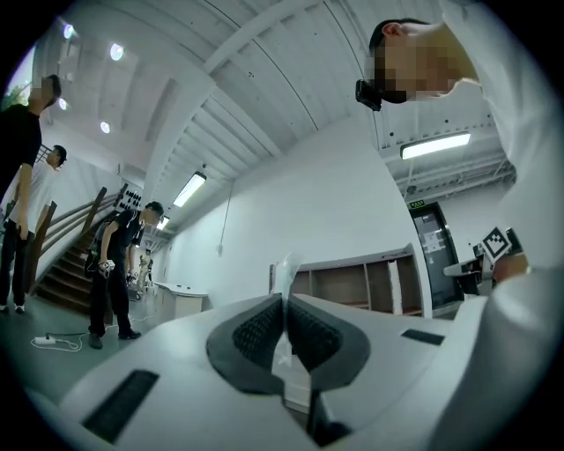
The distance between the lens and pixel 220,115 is 1.252 meters.
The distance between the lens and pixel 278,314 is 0.096 meters.
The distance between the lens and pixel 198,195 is 2.639 meters.
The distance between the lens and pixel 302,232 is 1.067 meters.
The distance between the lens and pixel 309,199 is 1.139 meters.
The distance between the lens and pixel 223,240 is 1.749 meters.
